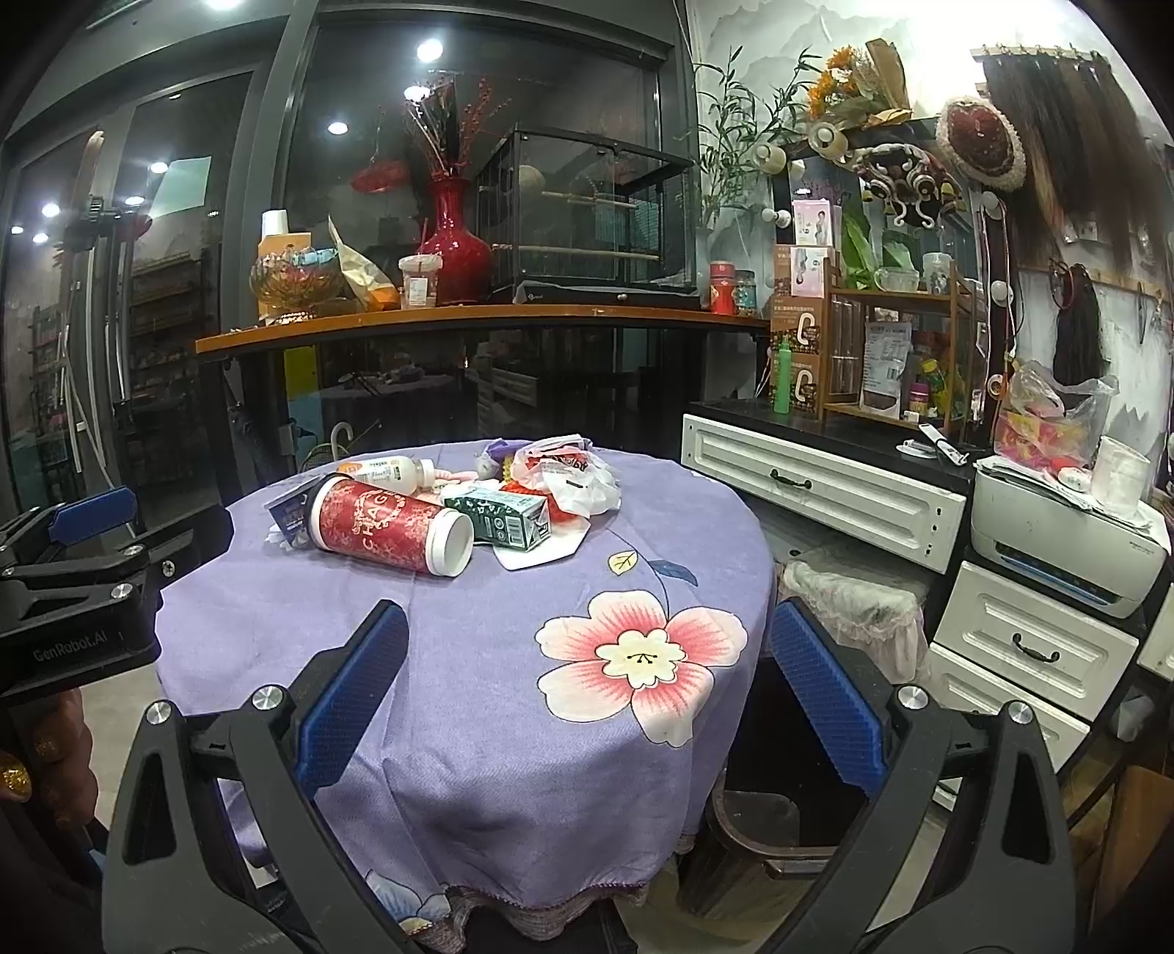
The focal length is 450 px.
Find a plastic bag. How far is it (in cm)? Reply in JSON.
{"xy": [560, 468], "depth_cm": 48.7}
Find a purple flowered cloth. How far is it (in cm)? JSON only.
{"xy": [540, 753], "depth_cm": 21.7}
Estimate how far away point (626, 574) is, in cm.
41.2
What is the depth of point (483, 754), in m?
0.213
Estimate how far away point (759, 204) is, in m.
1.240
